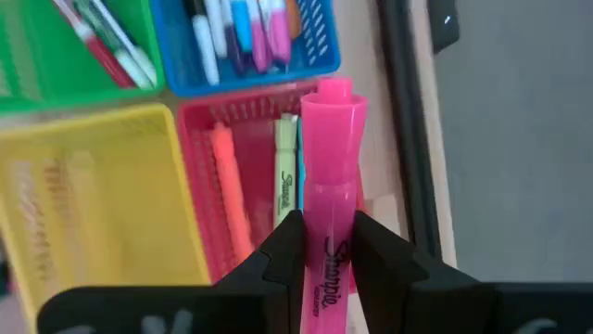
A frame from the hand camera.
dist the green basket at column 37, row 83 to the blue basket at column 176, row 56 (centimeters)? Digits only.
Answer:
11
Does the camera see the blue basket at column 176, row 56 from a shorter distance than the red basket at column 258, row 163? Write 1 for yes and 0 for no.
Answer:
1
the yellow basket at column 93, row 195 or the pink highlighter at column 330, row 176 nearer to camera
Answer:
pink highlighter
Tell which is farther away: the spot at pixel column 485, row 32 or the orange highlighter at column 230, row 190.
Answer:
spot at pixel column 485, row 32
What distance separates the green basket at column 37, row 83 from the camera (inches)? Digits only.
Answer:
9
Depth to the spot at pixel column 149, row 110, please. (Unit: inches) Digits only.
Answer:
7
